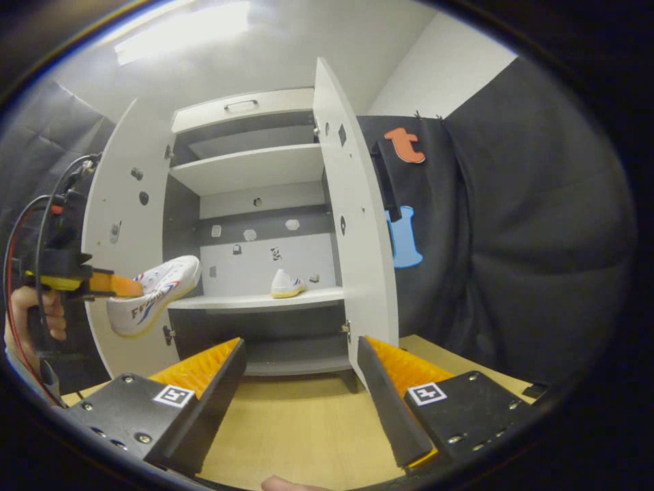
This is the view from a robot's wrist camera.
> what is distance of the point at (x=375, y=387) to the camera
It's about 3.8 inches away.
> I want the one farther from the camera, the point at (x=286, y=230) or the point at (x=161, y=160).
The point at (x=286, y=230), it's more distant.
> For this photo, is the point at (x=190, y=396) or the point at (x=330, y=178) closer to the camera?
The point at (x=190, y=396), it seems.
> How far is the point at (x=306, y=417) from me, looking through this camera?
Maybe 13.4 inches.
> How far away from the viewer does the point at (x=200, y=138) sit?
22.5 inches, roughly.
